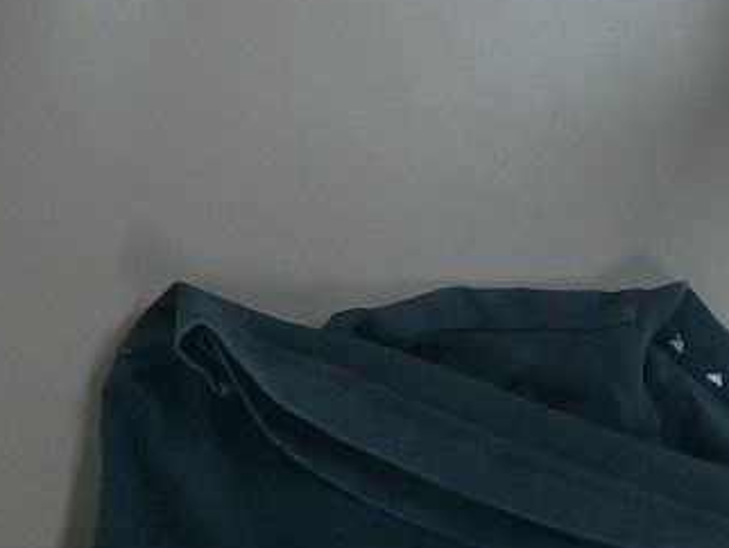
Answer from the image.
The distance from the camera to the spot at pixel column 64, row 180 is 33.5 centimetres.
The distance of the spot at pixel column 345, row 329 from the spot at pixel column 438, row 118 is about 8.7 centimetres.
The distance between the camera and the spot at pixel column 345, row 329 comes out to 35.7 centimetres.
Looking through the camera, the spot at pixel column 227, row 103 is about 35.8 centimetres away.
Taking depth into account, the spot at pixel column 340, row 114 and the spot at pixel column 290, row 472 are 12.4 centimetres apart.
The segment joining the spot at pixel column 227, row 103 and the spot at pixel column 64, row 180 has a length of 6.0 centimetres.
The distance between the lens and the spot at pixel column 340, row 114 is 37.2 centimetres.
